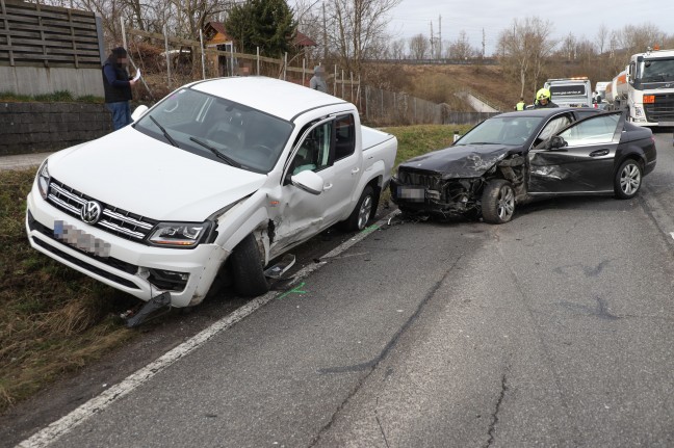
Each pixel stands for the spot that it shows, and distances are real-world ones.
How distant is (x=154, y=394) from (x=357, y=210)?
14.9 ft

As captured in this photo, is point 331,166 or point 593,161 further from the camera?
point 593,161

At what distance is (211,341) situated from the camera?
168 inches

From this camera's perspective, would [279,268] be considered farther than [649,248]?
No

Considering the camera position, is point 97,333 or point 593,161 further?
point 593,161

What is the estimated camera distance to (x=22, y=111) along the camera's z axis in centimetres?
930

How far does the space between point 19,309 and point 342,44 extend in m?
27.9

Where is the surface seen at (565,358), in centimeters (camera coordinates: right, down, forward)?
(157, 92, 394)

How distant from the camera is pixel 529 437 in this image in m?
3.02

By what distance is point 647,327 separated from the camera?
4426 millimetres

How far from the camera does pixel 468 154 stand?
8.25 metres

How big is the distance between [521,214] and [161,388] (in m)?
6.81

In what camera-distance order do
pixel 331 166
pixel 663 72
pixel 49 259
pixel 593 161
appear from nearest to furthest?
pixel 49 259, pixel 331 166, pixel 593 161, pixel 663 72

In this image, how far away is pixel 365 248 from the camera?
7039 millimetres

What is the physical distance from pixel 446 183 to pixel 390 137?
1267mm

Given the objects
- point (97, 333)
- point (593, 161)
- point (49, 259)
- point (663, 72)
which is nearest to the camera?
point (97, 333)

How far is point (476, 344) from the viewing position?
421cm

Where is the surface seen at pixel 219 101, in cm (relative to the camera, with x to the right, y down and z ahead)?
(-123, -129, 600)

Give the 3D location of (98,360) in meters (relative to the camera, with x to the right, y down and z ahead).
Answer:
(-1.66, 0.95, 3.98)

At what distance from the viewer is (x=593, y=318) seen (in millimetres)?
4648

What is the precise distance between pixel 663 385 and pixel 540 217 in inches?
210

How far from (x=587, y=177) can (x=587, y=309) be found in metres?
4.77

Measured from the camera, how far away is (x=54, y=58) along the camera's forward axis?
11.9 metres
